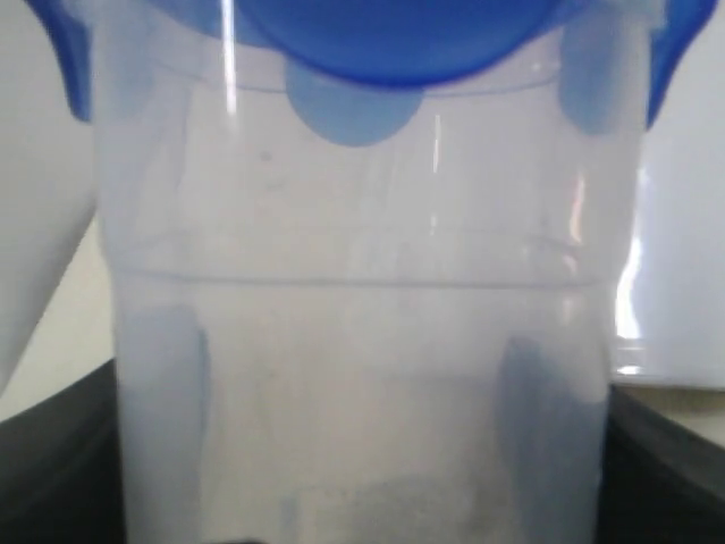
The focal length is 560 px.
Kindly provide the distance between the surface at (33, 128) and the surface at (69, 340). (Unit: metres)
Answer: 0.166
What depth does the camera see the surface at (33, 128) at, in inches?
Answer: 15.7
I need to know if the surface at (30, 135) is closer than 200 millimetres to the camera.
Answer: no
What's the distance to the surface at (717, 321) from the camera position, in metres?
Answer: 0.184
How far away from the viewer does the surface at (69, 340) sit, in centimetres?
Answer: 34.1
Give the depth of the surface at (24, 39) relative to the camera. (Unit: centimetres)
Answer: 39.5
